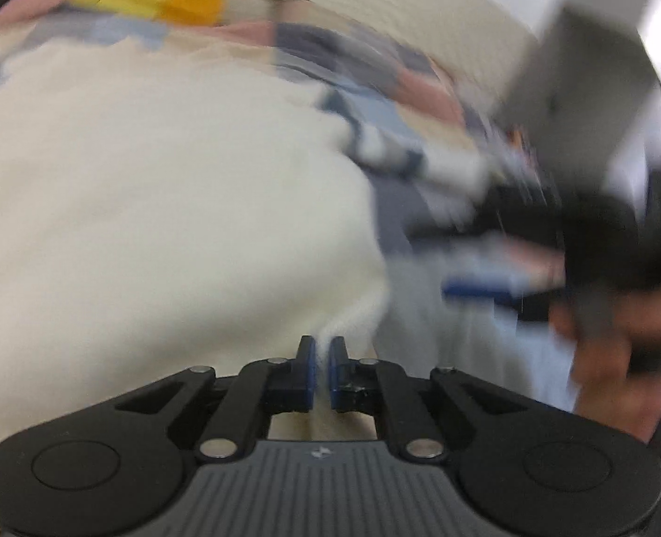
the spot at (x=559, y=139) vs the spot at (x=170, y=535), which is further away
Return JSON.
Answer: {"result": "spot at (x=559, y=139)"}
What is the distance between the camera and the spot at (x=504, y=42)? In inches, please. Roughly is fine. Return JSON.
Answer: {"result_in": 43}
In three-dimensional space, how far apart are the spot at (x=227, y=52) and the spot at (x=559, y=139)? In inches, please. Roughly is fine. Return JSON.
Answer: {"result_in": 63}
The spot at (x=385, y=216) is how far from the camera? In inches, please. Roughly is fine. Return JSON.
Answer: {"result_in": 12}
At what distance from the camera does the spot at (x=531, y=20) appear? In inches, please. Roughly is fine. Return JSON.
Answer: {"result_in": 43}
